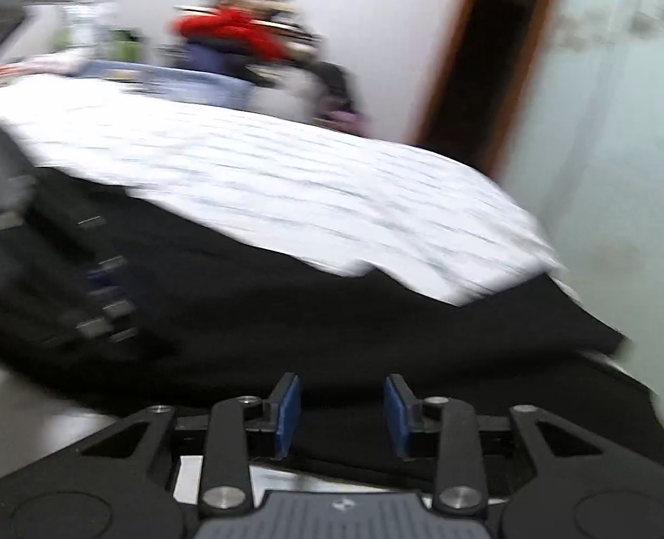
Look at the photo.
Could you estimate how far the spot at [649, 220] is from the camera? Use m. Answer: 0.612 m
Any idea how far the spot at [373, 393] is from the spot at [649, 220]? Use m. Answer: 0.747 m
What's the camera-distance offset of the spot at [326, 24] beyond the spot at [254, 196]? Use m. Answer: 2.039 m
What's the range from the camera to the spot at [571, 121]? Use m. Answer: 1.076 m
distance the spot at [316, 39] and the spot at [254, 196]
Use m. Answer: 2.435 m
